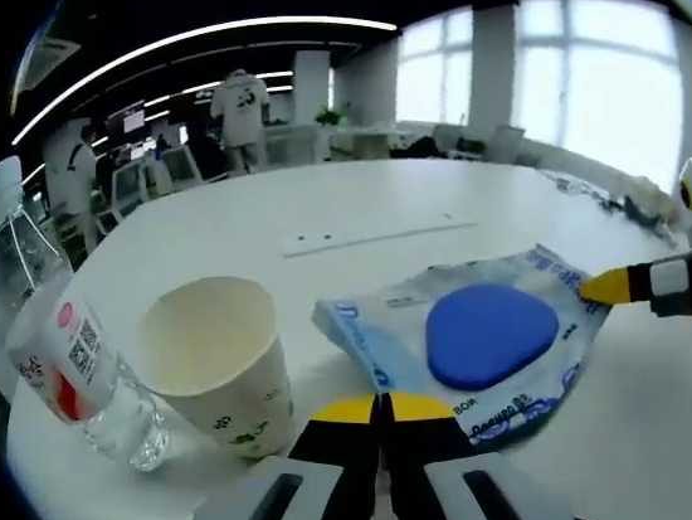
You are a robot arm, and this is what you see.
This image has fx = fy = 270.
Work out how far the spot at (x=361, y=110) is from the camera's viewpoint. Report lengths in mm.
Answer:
Approximately 4963 mm.
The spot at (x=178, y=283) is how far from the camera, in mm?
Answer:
It's roughly 266 mm from the lens.
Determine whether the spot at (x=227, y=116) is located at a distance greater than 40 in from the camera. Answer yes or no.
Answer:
yes
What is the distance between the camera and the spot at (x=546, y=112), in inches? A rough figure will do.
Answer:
I'd estimate 65 in.
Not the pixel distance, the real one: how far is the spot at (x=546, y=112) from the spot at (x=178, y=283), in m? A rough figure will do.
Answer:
Roughly 2.81 m in a straight line.
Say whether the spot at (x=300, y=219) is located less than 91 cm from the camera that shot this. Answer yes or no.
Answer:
yes
